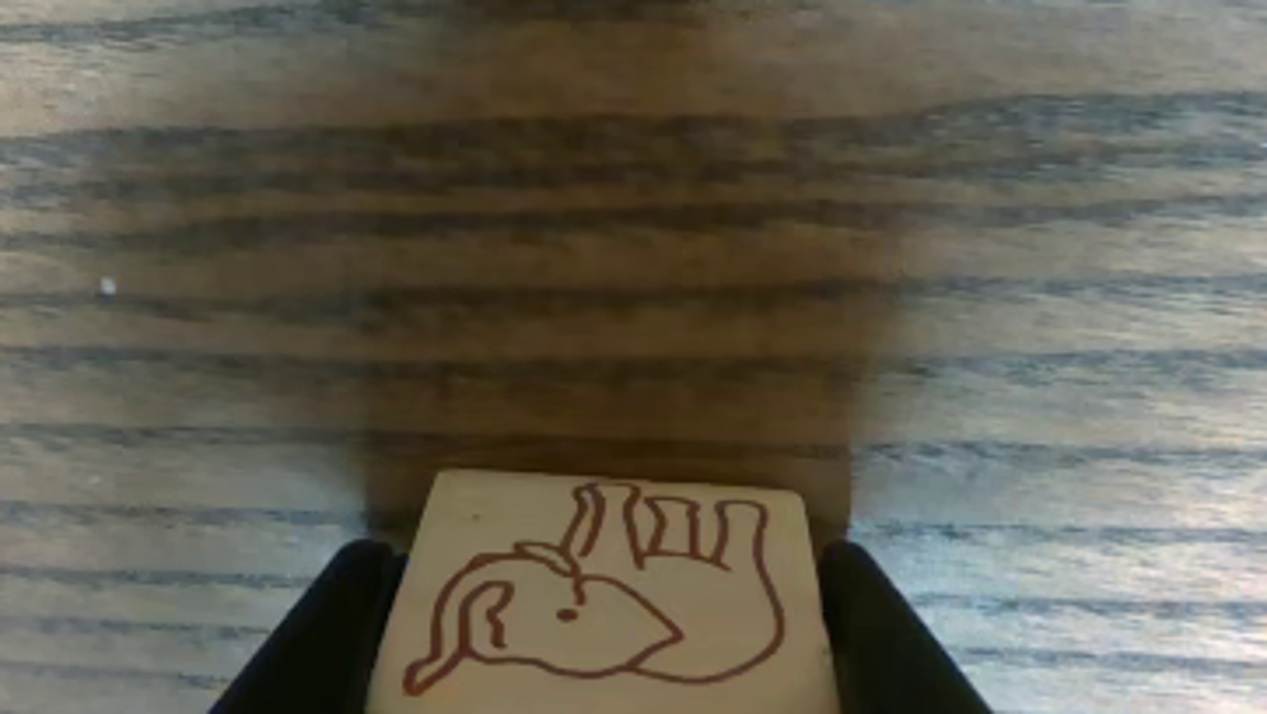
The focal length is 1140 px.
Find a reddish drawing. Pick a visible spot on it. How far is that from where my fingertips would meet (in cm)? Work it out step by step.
Where the fingertips would meet: at (562, 611), depth ≈ 9.5 cm
Reddish drawing: at (645, 596), depth ≈ 8.0 cm
Forward = object depth − fingertip depth = 8.0 − 9.5 = -1.5 cm
Right of the fingertips ≈ 0.6 cm
Down from the fingertips ≈ -0.6 cm
Straight-line distance = √(forward² + right² + down²) = √((-1.5)² + 0.6² + (-0.6)²) = 1.7 cm
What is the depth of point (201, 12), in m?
0.086
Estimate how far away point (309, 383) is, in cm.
9.6
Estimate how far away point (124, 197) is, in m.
0.091
